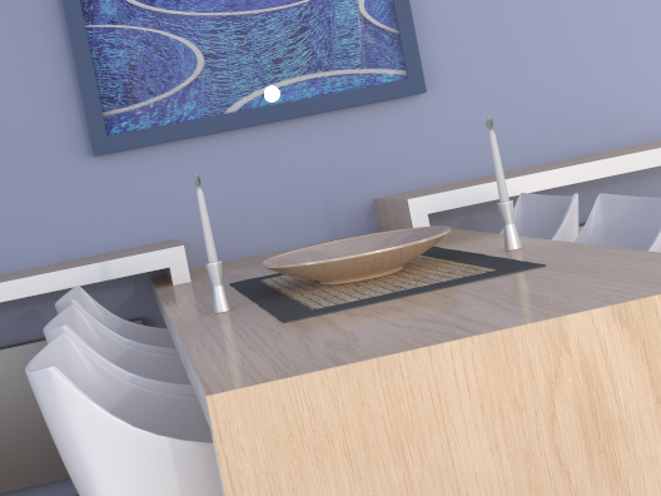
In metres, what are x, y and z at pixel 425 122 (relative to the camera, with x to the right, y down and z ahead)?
(0.36, -0.48, 4.22)

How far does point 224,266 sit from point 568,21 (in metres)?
1.64

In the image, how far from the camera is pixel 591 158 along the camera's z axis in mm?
4071

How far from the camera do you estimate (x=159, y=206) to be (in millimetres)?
4035

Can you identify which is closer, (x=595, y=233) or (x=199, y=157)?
(x=595, y=233)

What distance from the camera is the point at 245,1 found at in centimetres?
399

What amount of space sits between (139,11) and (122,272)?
989mm

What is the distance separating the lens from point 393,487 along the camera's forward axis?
182 cm

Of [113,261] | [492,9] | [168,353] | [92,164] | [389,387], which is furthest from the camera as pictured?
[492,9]

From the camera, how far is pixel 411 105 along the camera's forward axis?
420cm

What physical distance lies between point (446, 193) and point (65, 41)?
147 centimetres

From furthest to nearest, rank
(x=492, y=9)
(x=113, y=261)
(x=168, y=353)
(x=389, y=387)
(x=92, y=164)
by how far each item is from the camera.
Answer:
(x=492, y=9)
(x=92, y=164)
(x=113, y=261)
(x=168, y=353)
(x=389, y=387)

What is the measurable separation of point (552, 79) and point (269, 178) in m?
1.17

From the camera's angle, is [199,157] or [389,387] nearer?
[389,387]

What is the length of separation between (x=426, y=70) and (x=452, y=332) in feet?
8.05

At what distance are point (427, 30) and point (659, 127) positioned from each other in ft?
3.28

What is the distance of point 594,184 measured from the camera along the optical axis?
14.3 ft

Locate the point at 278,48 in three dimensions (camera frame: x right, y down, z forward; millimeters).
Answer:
(-190, -730, 4024)

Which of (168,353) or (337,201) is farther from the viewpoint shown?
(337,201)

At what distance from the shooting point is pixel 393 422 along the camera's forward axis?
5.96 feet

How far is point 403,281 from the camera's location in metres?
2.64

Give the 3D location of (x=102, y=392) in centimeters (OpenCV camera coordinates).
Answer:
(-48, 30, 231)

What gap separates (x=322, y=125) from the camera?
13.6 feet
